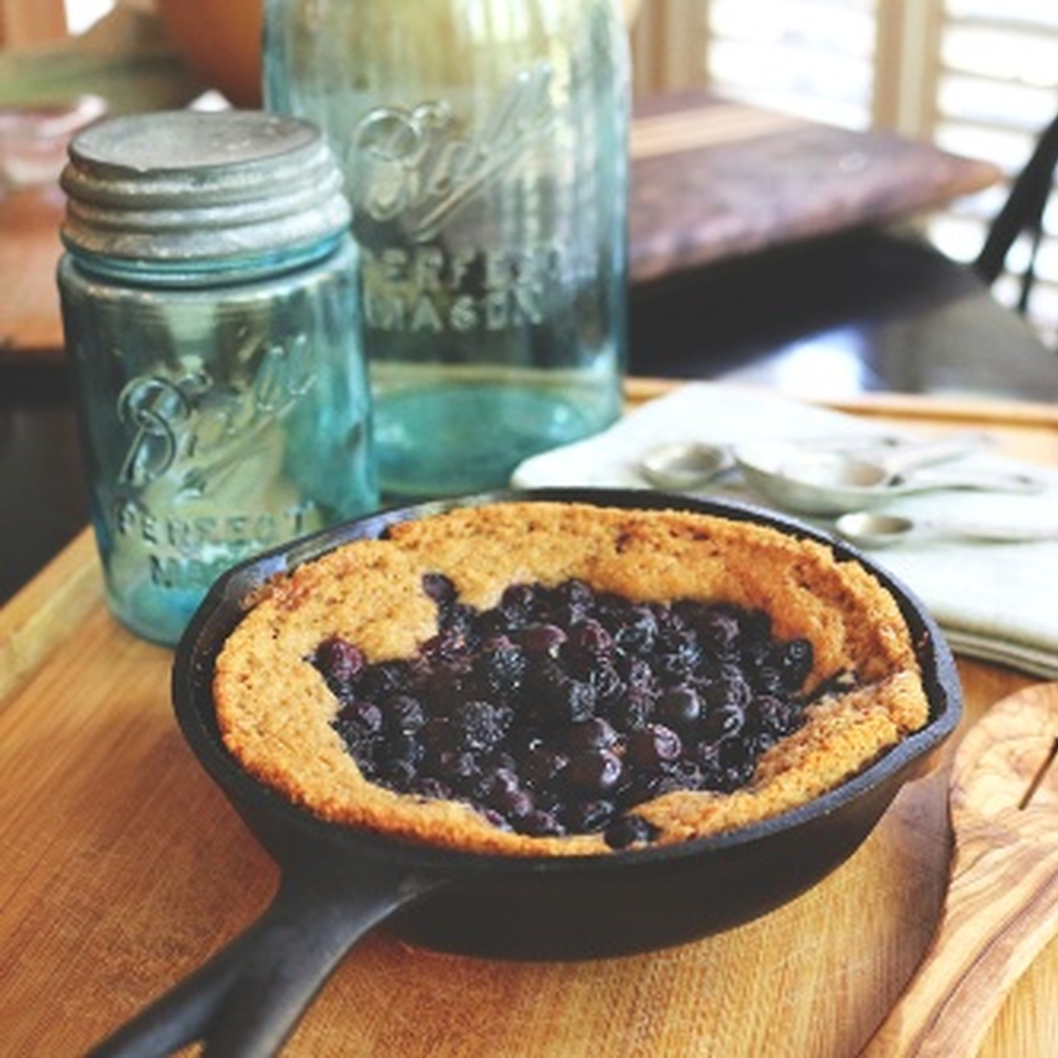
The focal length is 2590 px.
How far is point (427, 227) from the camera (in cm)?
71.0
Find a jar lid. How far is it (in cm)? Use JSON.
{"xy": [201, 185], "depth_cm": 59.4}
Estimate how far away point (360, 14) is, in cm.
68.7
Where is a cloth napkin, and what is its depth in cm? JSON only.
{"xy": [1053, 589], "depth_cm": 67.2}
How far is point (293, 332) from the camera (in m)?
0.64
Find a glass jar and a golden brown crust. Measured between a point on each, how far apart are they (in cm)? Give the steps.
Glass jar: pixel (211, 347), depth ~ 62.9 cm
Golden brown crust: pixel (554, 554), depth ~ 62.9 cm
Offset in the image plane ~ 9.7 cm
Depth offset = 62.9 - 62.9 = 0.0 cm
Distance = sqrt(offset in the image plane**2 + depth offset**2) = sqrt(9.7**2 + 0.0**2) = 9.7 cm
